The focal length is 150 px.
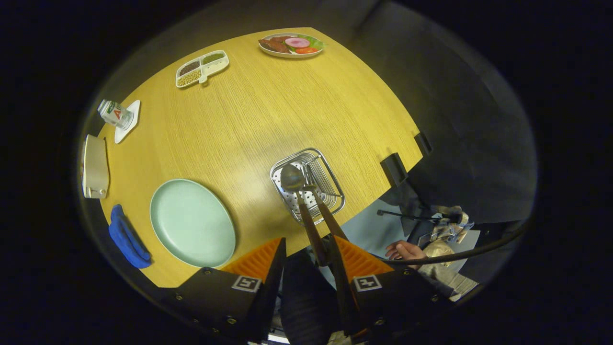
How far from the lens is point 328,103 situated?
0.346 m

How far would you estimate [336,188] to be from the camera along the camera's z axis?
32.5 cm

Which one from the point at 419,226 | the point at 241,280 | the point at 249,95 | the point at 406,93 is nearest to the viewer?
the point at 241,280

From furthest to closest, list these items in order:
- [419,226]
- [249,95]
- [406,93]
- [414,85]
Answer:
[419,226]
[406,93]
[414,85]
[249,95]

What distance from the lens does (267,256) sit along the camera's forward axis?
4.06 inches

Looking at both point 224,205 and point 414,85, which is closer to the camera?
point 224,205

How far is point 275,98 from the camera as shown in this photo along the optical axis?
0.310 meters

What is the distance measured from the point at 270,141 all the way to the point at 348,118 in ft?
0.674

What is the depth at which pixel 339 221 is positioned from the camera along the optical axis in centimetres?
31.9

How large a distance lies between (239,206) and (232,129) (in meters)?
0.178

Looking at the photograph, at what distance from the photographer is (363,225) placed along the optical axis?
132.9cm

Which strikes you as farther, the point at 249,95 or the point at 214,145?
the point at 249,95

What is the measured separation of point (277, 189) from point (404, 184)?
137.2cm

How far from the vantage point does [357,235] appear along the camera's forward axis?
50.94 inches

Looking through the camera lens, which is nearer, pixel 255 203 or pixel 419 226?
pixel 255 203

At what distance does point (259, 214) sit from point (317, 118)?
0.886 feet

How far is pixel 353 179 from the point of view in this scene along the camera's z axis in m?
0.339

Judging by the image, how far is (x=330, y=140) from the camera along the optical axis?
1.100 feet

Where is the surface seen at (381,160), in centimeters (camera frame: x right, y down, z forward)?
(18.3, -4.4, 36.7)

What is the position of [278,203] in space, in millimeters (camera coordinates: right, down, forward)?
(-62, 63, 288)

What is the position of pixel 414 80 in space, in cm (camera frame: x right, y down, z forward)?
(34.7, -36.5, 32.5)

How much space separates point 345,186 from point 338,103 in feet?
0.797

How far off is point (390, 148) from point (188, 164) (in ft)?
1.607
